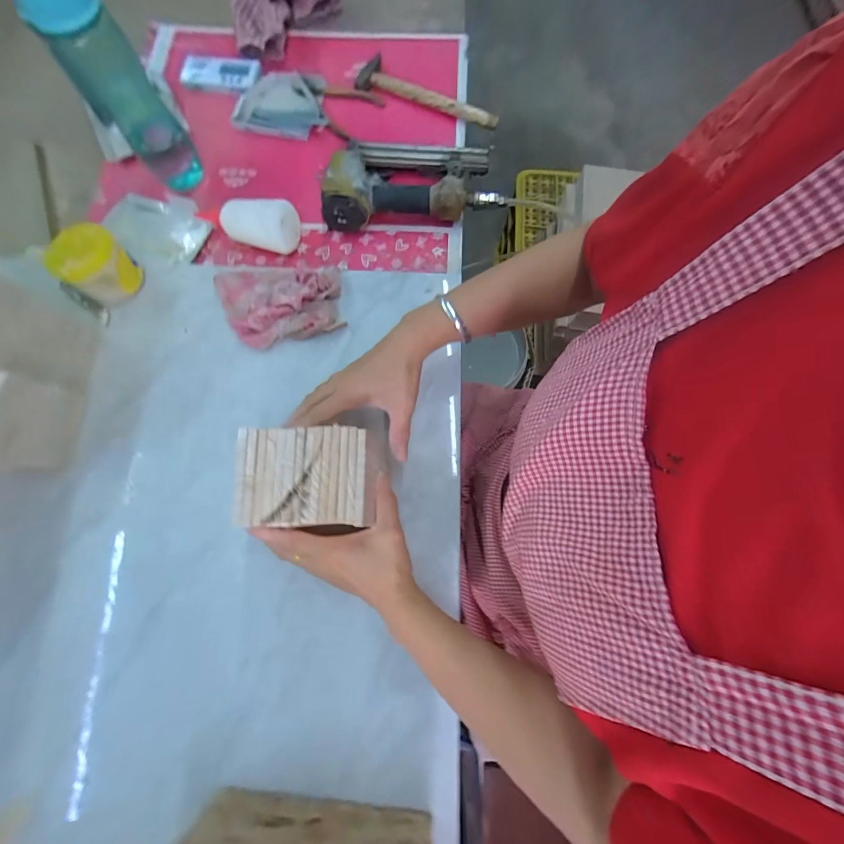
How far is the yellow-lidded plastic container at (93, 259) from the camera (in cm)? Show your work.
Edge pixels: (60, 230), (128, 298)
True size ≈ 12.2 cm
Size in pixels = √((128 − 60)² + (298 − 230)²) = 96 px
Focal length ≈ 370 px
Depth = focal length × true size / size in pixels = 370 × 12.2 / 96 = 47.0 cm
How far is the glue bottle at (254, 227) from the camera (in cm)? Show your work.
Edge pixels: (218, 214), (301, 230)
True size ≈ 11.8 cm
Size in pixels = √((301 − 218)² + (230 − 214)²) = 85 px
Depth = focal length × true size / size in pixels = 370 × 11.8 / 85 = 51.4 cm
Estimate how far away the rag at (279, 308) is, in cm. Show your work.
Edge pixels: (215, 290), (341, 280)
True size ≈ 16.5 cm
Size in pixels = √((341 − 215)² + (290 − 280)²) = 126 px
Depth = focal length × true size / size in pixels = 370 × 16.5 / 126 = 48.5 cm
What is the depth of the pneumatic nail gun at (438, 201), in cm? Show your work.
Edge pixels: (323, 218), (505, 199)
True size ≈ 26.5 cm
Size in pixels = √((505 − 323)² + (218 − 199)²) = 183 px
Depth = focal length × true size / size in pixels = 370 × 26.5 / 183 = 53.6 cm
